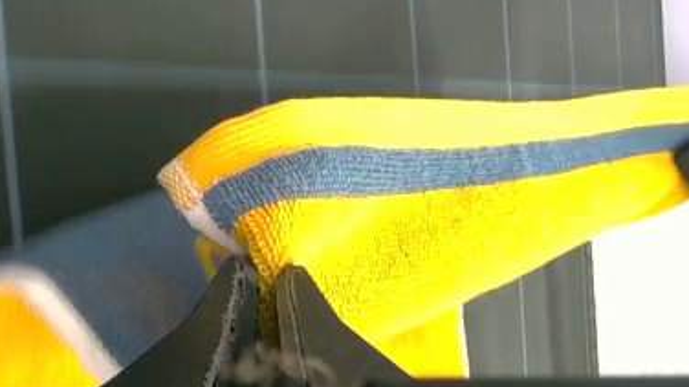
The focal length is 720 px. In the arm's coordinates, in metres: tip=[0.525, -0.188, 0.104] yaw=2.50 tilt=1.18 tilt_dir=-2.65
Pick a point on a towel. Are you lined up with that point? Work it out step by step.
Towel: pixel (415, 204)
Spot straight below the gripper: (141, 278)
Offset right in the image ≈ 0.048 m
Offset up in the image ≈ 0.018 m
Image right, in the arm's axes = (cos(yaw), sin(yaw)) = (cos(2.50), sin(2.50)) = (-0.801, 0.598)
Image up, in the arm's axes = (-sin(yaw), cos(yaw)) = (-0.598, -0.801)
Move = offset right · image right + offset up · image up = 0.048 · (-0.801, 0.598) + 0.018 · (-0.598, -0.801) = (-0.049, 0.014) m
Goal = tip + move = (0.525, -0.188) + (-0.049, 0.014) = (0.476, -0.174) m
Distance to move = √((-0.049)² + 0.014²) = 0.051 m
Lined up (within 0.02 m)? 0.051 ≥ 0.02, so no
